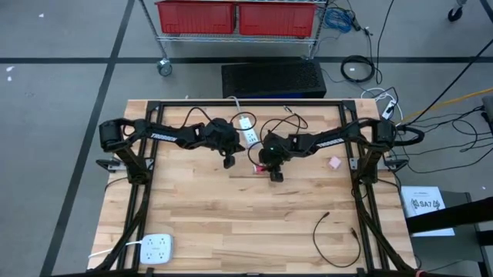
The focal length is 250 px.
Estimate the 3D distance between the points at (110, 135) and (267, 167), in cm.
56.2
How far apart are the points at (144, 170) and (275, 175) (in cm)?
48.9
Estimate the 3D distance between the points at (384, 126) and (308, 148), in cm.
23.4
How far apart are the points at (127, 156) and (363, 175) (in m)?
0.838
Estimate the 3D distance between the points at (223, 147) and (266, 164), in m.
0.176
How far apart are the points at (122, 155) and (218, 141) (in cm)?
32.5
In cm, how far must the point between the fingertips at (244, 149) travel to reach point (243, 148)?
1.6
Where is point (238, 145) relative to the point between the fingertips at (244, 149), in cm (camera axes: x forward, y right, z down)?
-2.6, -2.5, -1.7
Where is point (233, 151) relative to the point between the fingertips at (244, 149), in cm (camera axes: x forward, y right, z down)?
-7.0, -4.1, 0.6
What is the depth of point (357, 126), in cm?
71.2
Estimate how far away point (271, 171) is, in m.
0.944
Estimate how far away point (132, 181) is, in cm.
93.7
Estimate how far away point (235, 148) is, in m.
0.959
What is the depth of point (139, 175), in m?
0.913
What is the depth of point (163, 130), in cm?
76.8
